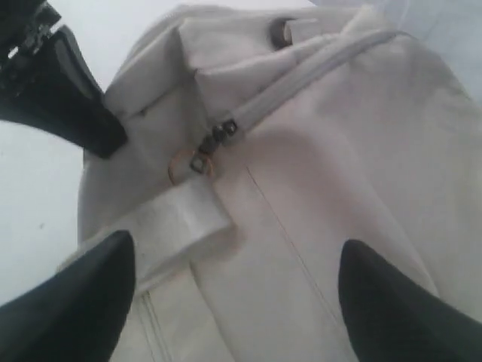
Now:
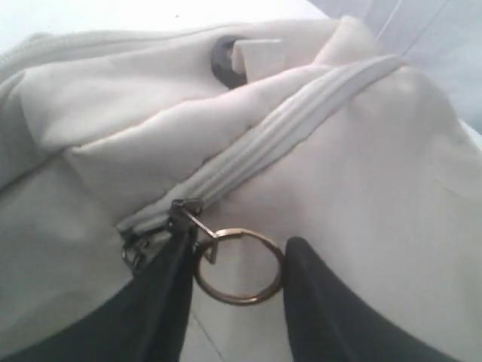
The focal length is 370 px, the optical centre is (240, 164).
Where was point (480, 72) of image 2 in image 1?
out of view
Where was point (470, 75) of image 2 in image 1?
out of view
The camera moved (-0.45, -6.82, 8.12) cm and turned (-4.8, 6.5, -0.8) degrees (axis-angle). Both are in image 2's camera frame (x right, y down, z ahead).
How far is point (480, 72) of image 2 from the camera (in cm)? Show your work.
Match in image 1: out of view, so can't triangulate
Estimated depth ≈ 51.4 cm
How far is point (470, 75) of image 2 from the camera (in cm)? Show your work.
Match in image 1: out of view, so can't triangulate
Estimated depth ≈ 52.5 cm
